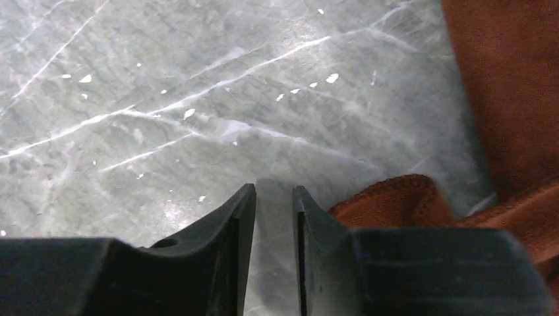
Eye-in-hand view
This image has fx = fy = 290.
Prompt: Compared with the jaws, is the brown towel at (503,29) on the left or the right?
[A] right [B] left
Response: A

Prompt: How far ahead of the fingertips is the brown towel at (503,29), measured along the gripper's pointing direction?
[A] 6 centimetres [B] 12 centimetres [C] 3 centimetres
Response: A

